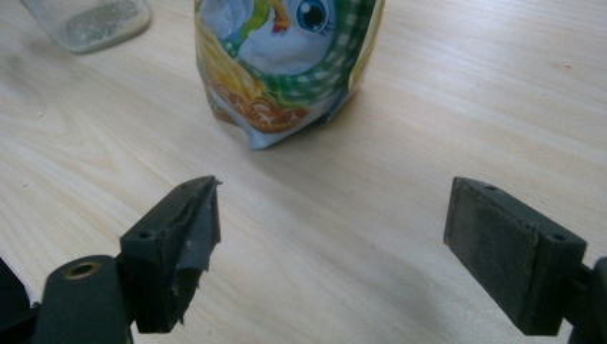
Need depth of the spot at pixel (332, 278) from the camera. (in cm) roughly 12.4 centimeters
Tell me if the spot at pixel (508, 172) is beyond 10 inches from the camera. nope
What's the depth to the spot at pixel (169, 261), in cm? roughly 6.3 centimeters
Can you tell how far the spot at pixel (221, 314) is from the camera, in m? roughly 0.123 meters
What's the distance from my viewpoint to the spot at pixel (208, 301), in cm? roughly 12.6 centimeters
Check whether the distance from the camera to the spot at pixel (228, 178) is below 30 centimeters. yep
